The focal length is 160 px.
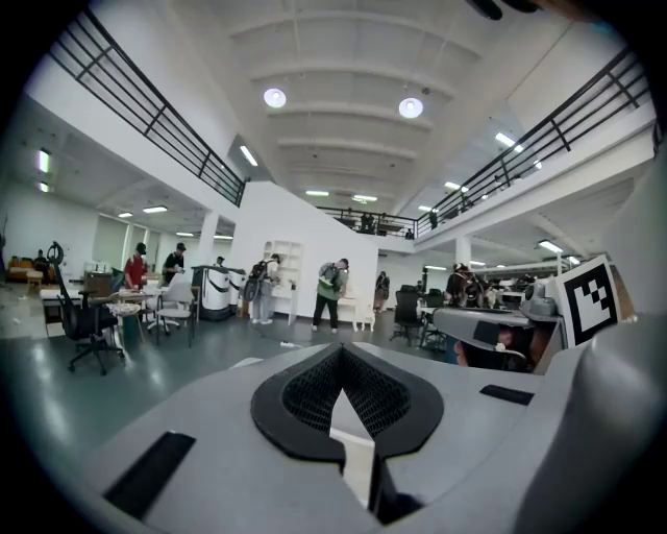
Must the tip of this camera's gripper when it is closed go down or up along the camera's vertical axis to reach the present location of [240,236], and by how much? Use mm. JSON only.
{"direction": "up", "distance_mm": 784}

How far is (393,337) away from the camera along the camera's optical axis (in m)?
2.778

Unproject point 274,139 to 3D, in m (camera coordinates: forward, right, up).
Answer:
(4.369, -2.180, 4.362)

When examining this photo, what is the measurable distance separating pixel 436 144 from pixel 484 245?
325.6 cm

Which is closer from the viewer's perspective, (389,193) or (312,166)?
(312,166)

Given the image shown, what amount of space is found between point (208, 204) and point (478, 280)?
4.599 metres

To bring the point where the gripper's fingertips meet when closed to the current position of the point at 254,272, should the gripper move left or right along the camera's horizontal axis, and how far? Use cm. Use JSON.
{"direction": "left", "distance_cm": 162.4}

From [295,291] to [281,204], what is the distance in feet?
7.029

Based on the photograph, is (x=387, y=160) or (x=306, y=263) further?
(x=387, y=160)

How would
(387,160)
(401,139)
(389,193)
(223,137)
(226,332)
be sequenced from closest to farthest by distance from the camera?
(226,332) < (223,137) < (401,139) < (387,160) < (389,193)

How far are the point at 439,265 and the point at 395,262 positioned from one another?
75.01 inches

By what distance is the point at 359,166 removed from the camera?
5572mm

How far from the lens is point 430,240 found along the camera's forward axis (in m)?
3.984

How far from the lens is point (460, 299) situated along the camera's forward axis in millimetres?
1439

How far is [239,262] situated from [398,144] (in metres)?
6.068

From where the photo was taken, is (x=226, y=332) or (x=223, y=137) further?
(x=223, y=137)

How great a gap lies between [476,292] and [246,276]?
13.678 feet

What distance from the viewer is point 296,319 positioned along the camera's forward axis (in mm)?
3458

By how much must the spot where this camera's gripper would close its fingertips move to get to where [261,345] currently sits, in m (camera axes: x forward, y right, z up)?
(1.845, -1.089, -1.082)

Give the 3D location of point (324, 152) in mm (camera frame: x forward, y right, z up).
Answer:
(5049, -482, 4131)

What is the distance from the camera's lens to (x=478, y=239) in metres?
3.054

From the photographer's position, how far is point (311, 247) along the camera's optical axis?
3585 mm

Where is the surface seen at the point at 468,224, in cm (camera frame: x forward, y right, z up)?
(266.6, 270.7, 84.3)

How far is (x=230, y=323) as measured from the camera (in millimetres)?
2457

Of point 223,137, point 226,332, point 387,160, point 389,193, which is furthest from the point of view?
point 389,193

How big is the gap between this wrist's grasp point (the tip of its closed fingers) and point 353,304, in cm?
338.8

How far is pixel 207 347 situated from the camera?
1502 mm
